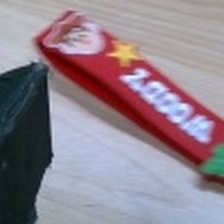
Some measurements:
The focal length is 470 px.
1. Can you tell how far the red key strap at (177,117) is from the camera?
14.5 centimetres.
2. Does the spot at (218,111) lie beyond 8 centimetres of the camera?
Yes.
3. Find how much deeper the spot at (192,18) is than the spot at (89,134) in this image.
2.9 centimetres.
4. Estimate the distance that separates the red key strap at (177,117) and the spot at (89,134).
2.9 centimetres.
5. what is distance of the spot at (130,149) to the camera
14.7 centimetres.
